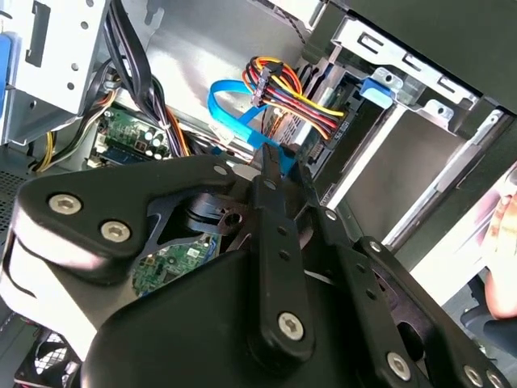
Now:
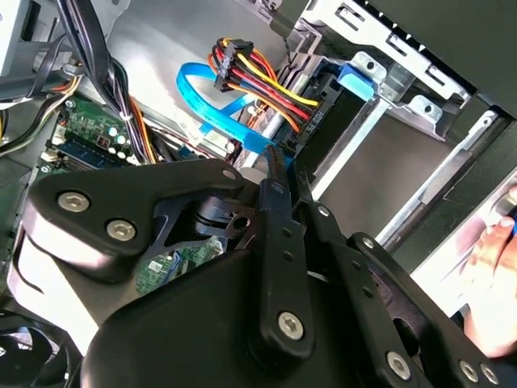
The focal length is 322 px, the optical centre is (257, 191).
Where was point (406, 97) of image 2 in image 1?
[421, 100]
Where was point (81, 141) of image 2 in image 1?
[120, 146]
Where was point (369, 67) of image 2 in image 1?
[387, 79]
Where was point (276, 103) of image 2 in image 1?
[306, 115]
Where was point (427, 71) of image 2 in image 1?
[439, 82]
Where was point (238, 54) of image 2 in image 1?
[272, 76]
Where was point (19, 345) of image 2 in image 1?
hidden
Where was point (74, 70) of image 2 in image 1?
[113, 86]
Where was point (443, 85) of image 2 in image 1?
[454, 92]
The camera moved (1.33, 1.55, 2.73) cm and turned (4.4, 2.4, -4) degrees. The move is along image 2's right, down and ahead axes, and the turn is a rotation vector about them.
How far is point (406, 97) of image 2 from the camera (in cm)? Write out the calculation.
In image 1: (421, 100)
Lens distortion: small
With the camera's turn undone = (421, 100) rotated by (-4.4, -2.4, 4) degrees = (407, 138)
Disparity in y = 138 - 97 = 41 px
Pixels from centre = 138 - 191 = -53 px
Depth = (focal length · move down - pixels from centre · move ahead) / disparity = (322 · 1.55 - (-53) · 2.73) / 41 = (499.1 - (-144.69)) / 41 = 643.79 / 41 = 15.7 cm
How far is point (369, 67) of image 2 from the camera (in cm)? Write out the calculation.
In image 1: (387, 79)
Lens distortion: small
With the camera's turn undone = (387, 79) rotated by (-4.4, -2.4, 4) degrees = (375, 116)
Disparity in y = 116 - 67 = 49 px
Pixels from centre = 116 - 191 = -75 px
Depth = (focal length · move down - pixels from centre · move ahead) / disparity = (322 · 1.55 - (-75) · 2.73) / 49 = (499.1 - (-204.75)) / 49 = 703.85 / 49 = 14.4 cm
